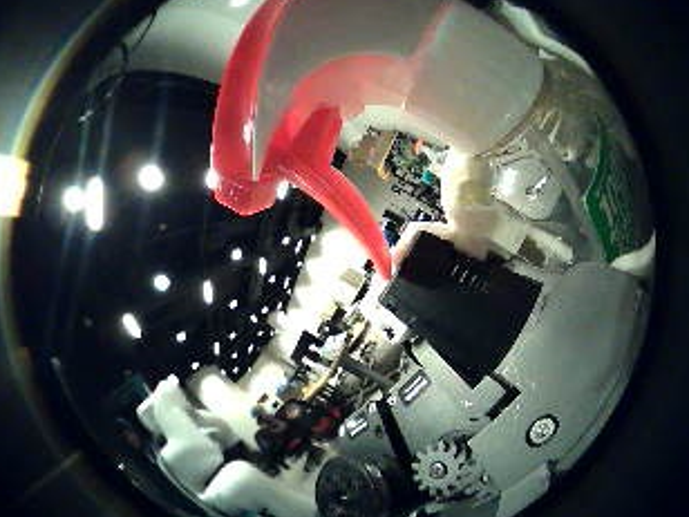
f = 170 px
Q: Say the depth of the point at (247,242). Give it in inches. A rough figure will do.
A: ~150 inches
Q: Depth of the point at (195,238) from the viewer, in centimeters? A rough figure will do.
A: ~250 centimeters
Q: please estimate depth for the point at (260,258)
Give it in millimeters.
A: ~4385 millimeters
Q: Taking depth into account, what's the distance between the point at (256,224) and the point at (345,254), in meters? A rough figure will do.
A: ~2.91 meters
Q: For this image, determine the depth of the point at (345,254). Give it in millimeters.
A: ~5609 millimeters
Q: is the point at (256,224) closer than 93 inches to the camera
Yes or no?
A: no
